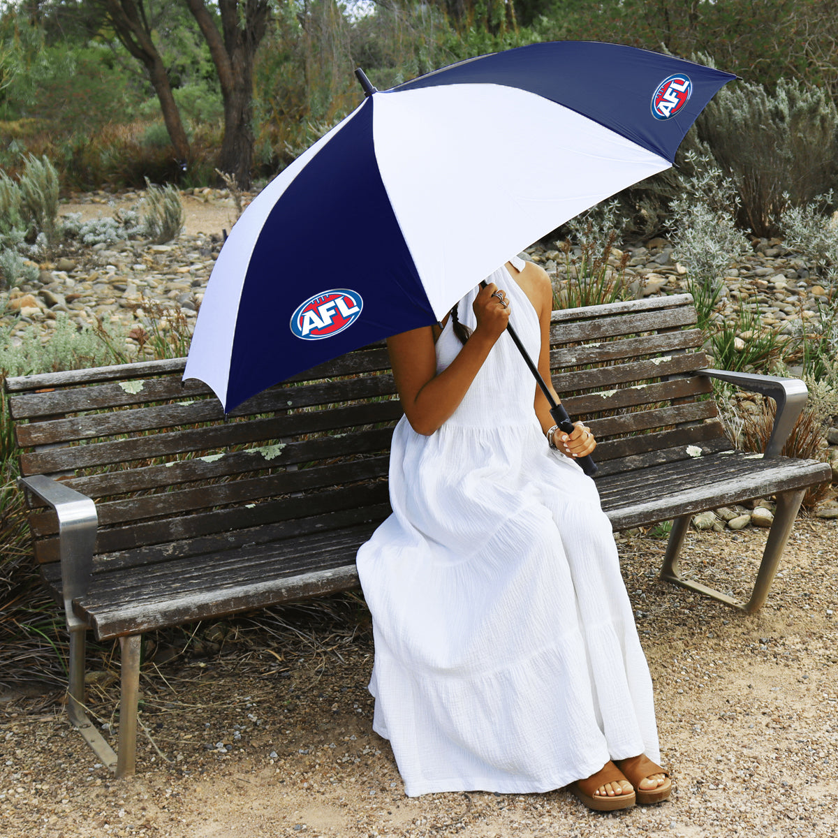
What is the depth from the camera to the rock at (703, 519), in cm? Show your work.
Edges: (692, 519), (718, 519)
Real size across the line of sight ~ 12.6 cm
Apparent size = 718 - 692 = 26 px
Focal length ~ 880 px
Distance = focal length * real size / apparent size = 880 * 12.6 / 26 = 426.5 cm
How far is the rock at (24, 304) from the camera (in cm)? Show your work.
Edges: (6, 306), (41, 306)
Real size across the line of sight ~ 25.3 cm
Apparent size = 41 - 6 = 35 px
Distance = focal length * real size / apparent size = 880 * 25.3 / 35 = 636.1 cm
